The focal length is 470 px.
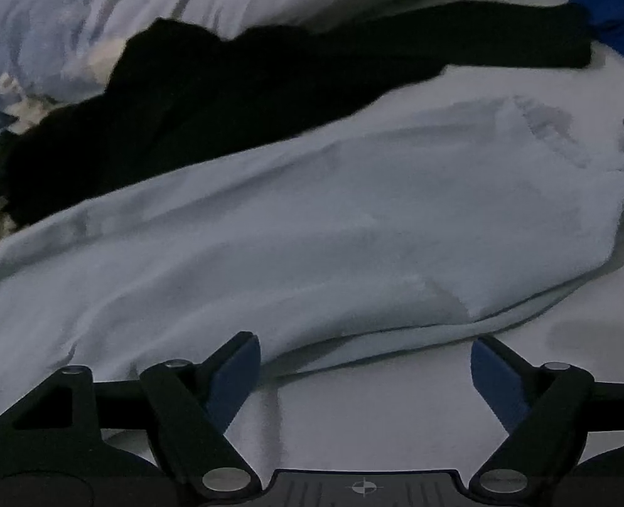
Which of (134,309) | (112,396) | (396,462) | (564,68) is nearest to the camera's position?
(112,396)

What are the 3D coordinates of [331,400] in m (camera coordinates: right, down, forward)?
(0.010, 0.087, 0.274)

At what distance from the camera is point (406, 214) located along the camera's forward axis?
362 mm

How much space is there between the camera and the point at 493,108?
1.344 ft

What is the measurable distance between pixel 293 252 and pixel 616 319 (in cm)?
23.6

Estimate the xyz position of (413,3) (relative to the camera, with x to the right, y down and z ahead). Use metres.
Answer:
(0.145, -0.380, 0.642)

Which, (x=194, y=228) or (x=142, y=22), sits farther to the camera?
(x=142, y=22)

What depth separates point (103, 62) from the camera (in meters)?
0.601

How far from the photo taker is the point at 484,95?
0.477 metres

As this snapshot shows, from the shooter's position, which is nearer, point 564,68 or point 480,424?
point 480,424

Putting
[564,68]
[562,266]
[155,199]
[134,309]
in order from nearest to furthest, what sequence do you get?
1. [562,266]
2. [134,309]
3. [155,199]
4. [564,68]

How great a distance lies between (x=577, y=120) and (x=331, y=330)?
1.092 feet

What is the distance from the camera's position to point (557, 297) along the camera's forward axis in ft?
0.918

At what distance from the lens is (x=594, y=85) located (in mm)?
454

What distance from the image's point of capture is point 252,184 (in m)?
0.426

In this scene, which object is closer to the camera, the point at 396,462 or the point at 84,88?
the point at 396,462

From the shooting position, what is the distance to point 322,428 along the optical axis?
26.3 centimetres

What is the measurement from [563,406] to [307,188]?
350mm

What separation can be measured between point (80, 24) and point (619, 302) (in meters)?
0.762

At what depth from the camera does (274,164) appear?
434 mm

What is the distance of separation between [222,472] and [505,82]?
536mm

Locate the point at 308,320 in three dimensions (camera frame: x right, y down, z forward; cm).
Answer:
(-0.3, 4.3, 30.4)

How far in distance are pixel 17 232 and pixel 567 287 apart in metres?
0.524
